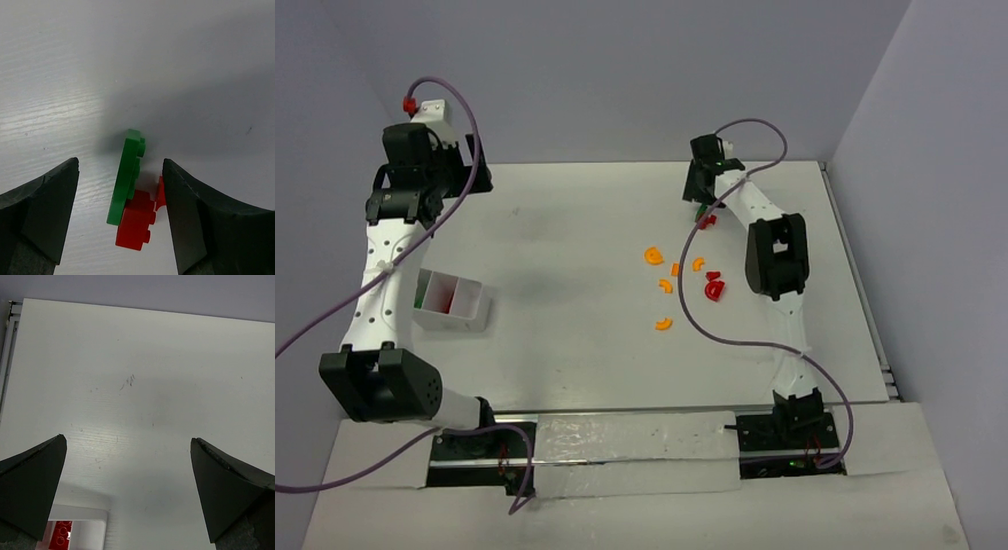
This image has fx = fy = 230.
Estimate, in the real 3D scene, the distance from the red lego at <136, 220> to the green lego at <128, 178>. Report lengths in m. About 0.031 m
What distance is the green lego at <128, 178> from the camera at in m? About 0.144 m
what is distance of the surface at <260, 48> to the camera
Report lengths in m. About 0.153 m
Let me know whether the red lego at <136, 220> is farther from the camera than 0.081 m. Yes
